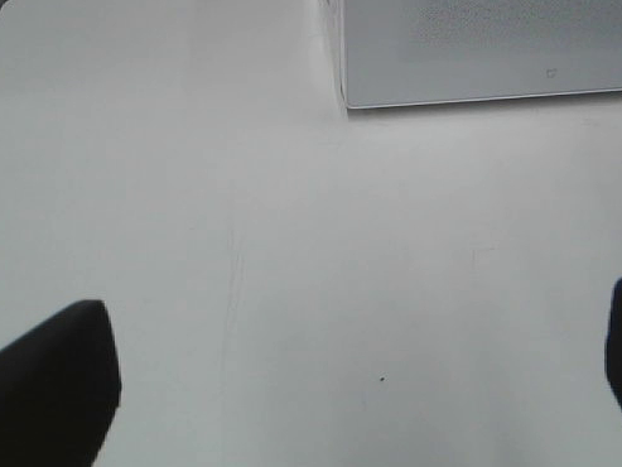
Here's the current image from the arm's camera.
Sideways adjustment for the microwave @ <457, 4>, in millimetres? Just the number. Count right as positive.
+71
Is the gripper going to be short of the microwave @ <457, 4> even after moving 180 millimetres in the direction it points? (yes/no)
yes
